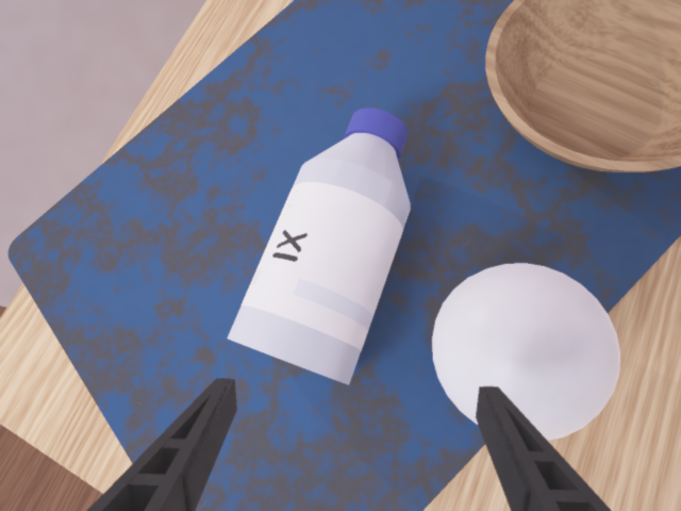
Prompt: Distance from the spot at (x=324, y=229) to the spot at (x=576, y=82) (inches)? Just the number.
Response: 7

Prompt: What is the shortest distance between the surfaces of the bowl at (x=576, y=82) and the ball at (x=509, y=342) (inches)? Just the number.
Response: 2

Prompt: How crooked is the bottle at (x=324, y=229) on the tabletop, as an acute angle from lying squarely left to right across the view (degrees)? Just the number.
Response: 69

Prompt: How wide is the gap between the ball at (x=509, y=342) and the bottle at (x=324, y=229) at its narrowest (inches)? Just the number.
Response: 1

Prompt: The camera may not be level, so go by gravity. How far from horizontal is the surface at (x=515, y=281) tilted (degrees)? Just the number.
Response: 37

